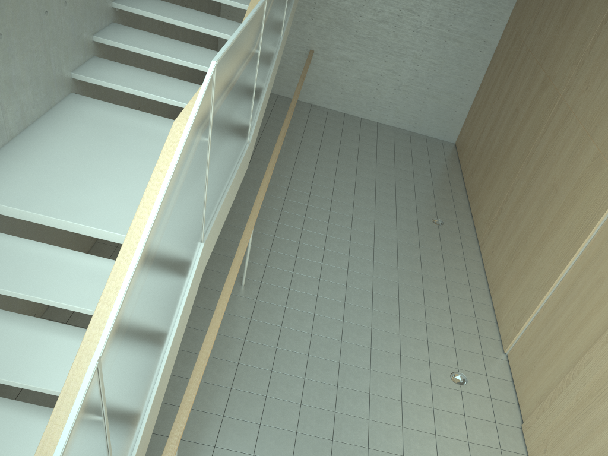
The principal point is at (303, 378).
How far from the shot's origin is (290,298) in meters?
5.56

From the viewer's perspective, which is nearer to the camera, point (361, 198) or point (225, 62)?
point (225, 62)

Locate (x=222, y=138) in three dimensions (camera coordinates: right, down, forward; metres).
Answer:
(-0.49, -1.44, 3.01)

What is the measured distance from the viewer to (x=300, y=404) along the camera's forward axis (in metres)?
4.60

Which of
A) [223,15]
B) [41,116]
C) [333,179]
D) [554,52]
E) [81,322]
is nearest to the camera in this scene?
[41,116]

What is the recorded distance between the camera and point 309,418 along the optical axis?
4.51 m

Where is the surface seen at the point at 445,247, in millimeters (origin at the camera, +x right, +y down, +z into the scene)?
(1963, -1825, 7022)

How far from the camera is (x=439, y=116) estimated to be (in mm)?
9434

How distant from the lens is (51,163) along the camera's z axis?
11.4 ft

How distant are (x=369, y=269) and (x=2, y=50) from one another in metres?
4.17

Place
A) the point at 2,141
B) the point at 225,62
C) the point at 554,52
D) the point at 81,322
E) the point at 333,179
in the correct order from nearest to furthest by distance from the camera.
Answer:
the point at 225,62
the point at 2,141
the point at 81,322
the point at 554,52
the point at 333,179

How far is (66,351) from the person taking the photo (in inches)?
111

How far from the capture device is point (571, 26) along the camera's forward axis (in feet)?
19.4

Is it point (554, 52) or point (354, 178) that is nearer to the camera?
point (554, 52)

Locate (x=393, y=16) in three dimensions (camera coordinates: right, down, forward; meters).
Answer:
(1.49, -6.04, 8.40)

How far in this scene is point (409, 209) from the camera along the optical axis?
7.55 m

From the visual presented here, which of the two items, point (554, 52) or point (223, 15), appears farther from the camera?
point (223, 15)

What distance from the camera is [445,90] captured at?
9.11 meters

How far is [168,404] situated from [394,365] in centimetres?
230

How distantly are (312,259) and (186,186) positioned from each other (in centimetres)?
386

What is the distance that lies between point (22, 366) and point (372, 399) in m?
3.04

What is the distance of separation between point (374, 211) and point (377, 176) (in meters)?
1.15

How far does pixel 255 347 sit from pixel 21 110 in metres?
2.60
